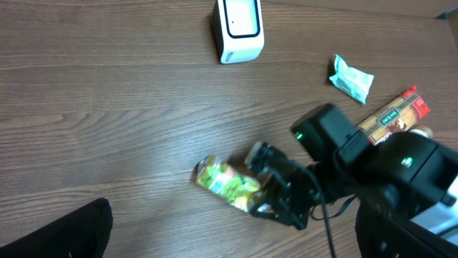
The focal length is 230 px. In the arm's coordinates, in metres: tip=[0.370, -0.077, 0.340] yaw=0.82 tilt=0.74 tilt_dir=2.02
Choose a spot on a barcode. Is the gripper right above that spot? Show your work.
Barcode: at (215, 188)
Going straight down, the gripper lands at: (168, 189)
Gap right in the image ≈ 0.076 m
Gap up in the image ≈ 0.002 m
Image right, in the arm's axes = (cos(yaw), sin(yaw)) = (cos(0.82), sin(0.82)) = (0.682, 0.731)
Image up, in the arm's axes = (-sin(yaw), cos(yaw)) = (-0.731, 0.682)
Move = gap right × image right + gap up × image up = 0.076 × (0.682, 0.731) + 0.002 × (-0.731, 0.682) = (0.050, 0.057) m
New position = tip + move = (0.370, -0.077) + (0.050, 0.057) = (0.420, -0.020) m
Length of the move = √(0.050² + 0.057²) = 0.076 m
Lined up (within 0.02 m)? 0.076 ≥ 0.02, so no
